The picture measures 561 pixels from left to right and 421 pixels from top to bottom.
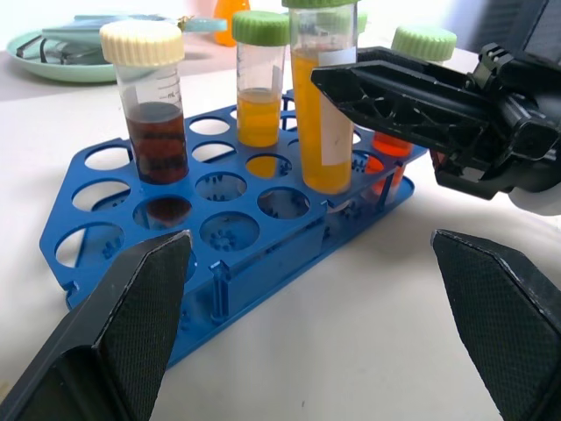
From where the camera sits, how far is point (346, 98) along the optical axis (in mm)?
142

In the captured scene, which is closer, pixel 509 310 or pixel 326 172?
pixel 509 310

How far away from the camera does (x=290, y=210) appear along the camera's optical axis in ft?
0.631

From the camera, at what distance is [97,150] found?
21.4 centimetres

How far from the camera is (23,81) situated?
401mm

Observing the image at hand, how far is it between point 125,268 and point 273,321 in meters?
0.119

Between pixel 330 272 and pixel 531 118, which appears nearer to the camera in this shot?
pixel 531 118

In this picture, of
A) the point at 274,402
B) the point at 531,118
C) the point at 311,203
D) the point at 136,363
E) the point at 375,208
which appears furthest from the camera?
the point at 375,208

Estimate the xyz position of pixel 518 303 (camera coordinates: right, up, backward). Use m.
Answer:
(0.046, -0.017, -0.066)

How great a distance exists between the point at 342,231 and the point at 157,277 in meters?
0.164

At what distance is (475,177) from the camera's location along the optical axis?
156 millimetres

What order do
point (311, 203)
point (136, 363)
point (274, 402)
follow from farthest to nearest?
point (311, 203) → point (274, 402) → point (136, 363)

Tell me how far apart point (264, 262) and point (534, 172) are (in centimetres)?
12.6

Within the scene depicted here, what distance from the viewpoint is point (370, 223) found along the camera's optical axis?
0.240 meters

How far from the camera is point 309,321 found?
18.0 centimetres

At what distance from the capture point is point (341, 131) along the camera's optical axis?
17.5 cm

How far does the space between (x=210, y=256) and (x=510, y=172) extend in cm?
13.5

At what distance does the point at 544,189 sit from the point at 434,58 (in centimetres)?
9.2

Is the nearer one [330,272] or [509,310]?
[509,310]

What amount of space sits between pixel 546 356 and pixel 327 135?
135 mm

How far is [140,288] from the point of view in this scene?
7.0 cm

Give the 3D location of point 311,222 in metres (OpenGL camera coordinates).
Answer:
(0.016, -0.005, -0.179)

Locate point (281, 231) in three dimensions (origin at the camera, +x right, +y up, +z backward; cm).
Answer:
(0.1, -1.0, -16.8)
